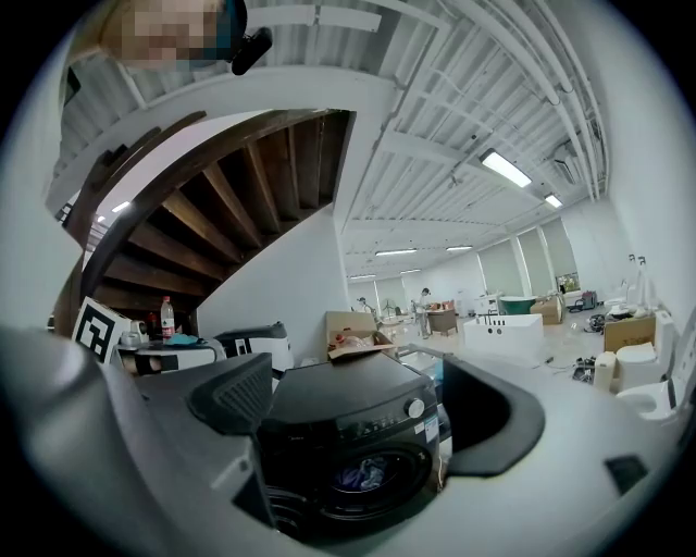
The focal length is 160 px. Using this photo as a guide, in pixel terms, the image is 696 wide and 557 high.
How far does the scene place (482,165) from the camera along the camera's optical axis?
56.43 inches

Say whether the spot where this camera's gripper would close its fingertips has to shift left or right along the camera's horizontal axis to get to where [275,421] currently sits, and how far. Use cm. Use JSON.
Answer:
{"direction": "left", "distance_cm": 22.6}

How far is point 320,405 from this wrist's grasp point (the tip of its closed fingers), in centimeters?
52.1

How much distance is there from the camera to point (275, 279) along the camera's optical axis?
1736mm

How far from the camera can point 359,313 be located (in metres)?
1.933

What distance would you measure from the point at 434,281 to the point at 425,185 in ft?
14.169

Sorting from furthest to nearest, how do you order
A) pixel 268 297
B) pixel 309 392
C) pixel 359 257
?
1. pixel 359 257
2. pixel 268 297
3. pixel 309 392

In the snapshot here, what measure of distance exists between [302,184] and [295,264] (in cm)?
87.0

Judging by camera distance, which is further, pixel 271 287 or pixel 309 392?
pixel 271 287

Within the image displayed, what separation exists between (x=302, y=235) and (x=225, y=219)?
0.945 metres

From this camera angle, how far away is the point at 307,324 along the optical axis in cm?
176.6

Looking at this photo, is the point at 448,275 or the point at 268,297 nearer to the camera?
the point at 268,297

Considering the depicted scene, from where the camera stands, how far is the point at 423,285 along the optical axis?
19.161 feet

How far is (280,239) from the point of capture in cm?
179.7

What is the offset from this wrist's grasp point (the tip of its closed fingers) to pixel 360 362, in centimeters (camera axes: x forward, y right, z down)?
(72.1, 4.7, 39.5)

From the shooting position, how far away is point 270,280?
171.6cm

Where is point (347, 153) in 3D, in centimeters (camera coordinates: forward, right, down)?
(116.9, -4.6, -103.4)

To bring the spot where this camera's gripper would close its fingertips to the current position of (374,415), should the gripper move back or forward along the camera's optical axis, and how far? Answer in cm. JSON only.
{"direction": "forward", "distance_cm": 31.0}

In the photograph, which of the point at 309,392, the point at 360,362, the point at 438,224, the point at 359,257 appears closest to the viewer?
the point at 309,392

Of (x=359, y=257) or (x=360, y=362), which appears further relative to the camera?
(x=359, y=257)

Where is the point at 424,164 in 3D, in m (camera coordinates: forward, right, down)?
(1.641, 0.850, -1.361)

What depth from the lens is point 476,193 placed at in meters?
2.233

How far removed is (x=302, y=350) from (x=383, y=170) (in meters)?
2.252

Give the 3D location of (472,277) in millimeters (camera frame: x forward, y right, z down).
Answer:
(5154, 4268, -46)

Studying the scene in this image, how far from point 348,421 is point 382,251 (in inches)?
154.14

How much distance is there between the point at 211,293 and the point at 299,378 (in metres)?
1.540

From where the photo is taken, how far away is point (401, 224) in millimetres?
3069
